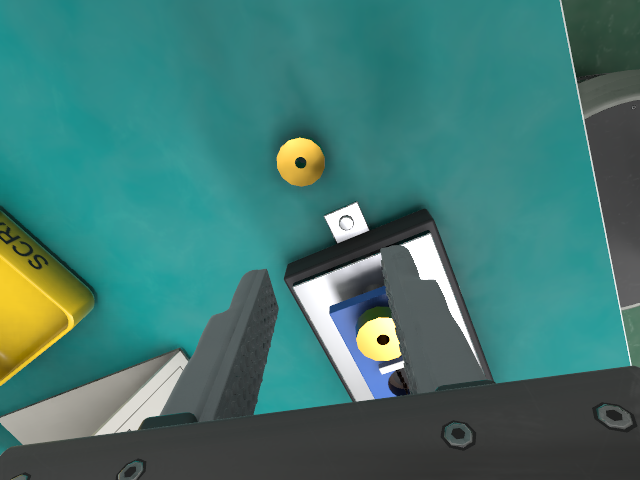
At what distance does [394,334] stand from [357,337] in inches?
0.75

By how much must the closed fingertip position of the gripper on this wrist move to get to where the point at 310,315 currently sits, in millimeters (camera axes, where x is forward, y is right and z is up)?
(90, -9, -33)

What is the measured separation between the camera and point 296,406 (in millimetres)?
311

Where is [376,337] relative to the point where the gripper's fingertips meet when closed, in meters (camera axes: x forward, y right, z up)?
(0.043, 0.026, -0.035)

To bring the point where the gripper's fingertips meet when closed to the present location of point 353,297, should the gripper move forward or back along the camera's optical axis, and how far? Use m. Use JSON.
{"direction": "forward", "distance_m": 0.061}

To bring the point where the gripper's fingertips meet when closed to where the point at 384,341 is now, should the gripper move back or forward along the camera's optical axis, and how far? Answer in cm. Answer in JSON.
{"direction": "forward", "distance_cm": 4.7}

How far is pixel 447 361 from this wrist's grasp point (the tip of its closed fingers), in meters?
0.07

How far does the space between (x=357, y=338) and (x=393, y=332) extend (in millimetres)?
19

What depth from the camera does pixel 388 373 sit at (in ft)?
0.74

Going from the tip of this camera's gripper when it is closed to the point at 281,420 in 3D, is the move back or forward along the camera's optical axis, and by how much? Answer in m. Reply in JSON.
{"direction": "back", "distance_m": 0.089}

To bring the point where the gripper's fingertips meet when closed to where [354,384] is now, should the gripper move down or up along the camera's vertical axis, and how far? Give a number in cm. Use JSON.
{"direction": "down", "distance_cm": 8.5}

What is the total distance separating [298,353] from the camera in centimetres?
28.9

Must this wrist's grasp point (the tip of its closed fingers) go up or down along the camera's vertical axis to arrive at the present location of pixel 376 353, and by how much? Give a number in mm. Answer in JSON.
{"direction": "down", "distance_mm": 44}

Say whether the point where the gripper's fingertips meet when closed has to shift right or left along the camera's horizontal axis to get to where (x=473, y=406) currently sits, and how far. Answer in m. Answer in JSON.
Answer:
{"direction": "right", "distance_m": 0.020}

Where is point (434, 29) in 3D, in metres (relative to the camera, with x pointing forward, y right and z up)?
(0.201, 0.061, 0.112)

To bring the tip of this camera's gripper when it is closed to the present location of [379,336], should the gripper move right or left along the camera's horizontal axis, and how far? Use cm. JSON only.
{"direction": "right", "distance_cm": 2.9}

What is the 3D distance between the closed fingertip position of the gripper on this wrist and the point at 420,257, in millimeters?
91

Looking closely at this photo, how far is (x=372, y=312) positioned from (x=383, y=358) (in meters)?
0.03

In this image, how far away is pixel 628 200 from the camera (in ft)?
2.50

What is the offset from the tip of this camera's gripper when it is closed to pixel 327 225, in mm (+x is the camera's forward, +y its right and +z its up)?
(95, 2, 25)
